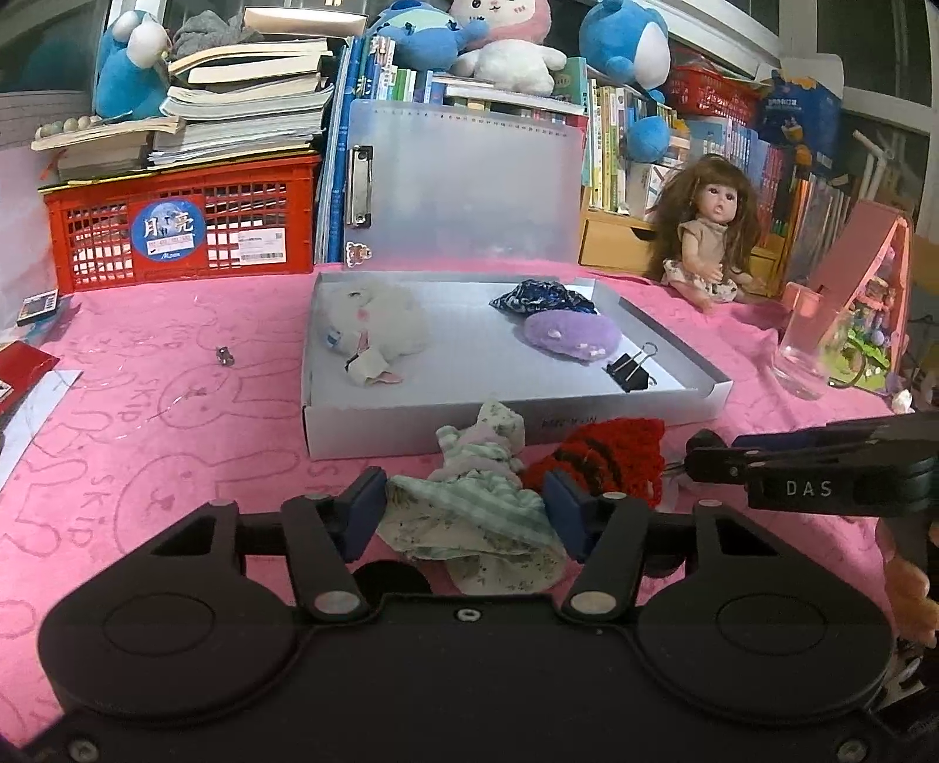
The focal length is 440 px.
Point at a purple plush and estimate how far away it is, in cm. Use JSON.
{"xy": [588, 337], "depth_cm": 33.9}
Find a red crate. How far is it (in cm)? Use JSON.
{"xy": [696, 91], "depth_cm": 59.9}
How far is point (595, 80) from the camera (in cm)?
55.7
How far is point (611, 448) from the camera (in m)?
0.194
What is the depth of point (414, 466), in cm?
23.3
